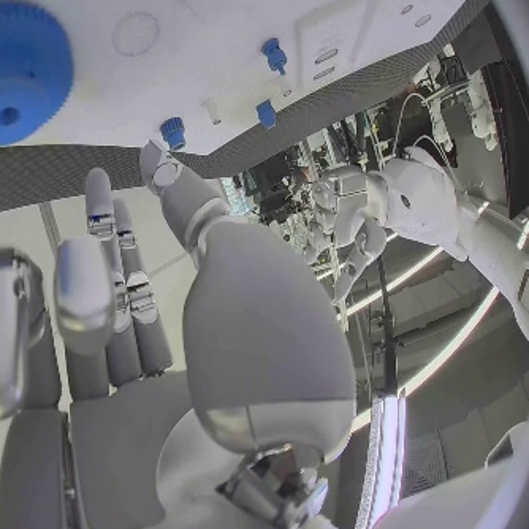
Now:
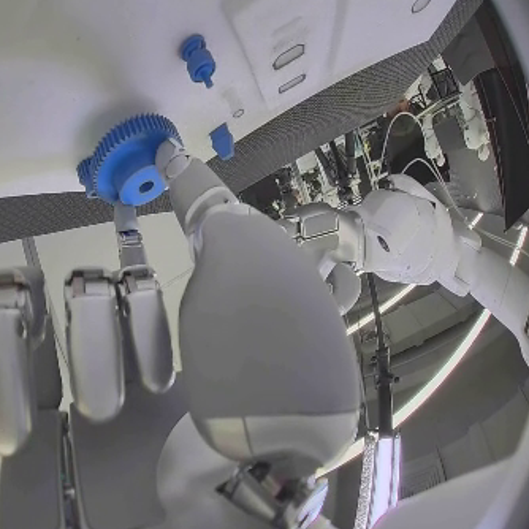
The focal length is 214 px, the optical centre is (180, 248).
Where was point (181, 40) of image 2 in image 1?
[264, 42]
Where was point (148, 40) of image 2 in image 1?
[249, 39]
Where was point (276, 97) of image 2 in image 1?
[311, 82]
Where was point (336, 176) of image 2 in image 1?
[347, 153]
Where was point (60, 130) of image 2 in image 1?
[170, 91]
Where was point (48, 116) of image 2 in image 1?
[169, 78]
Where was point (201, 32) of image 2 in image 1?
[278, 37]
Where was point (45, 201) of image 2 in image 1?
[118, 156]
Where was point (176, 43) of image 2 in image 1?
[261, 44]
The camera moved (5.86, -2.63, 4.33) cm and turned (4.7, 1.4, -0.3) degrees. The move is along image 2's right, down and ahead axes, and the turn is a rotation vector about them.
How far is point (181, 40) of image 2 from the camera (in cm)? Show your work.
Same point in image 1: (264, 42)
Lens distortion: too large to triangulate
Depth by eye ~ 8.6 cm
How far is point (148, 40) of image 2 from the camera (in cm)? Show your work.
Same point in image 1: (249, 39)
Lens distortion: too large to triangulate
Depth by eye ~ 7.9 cm
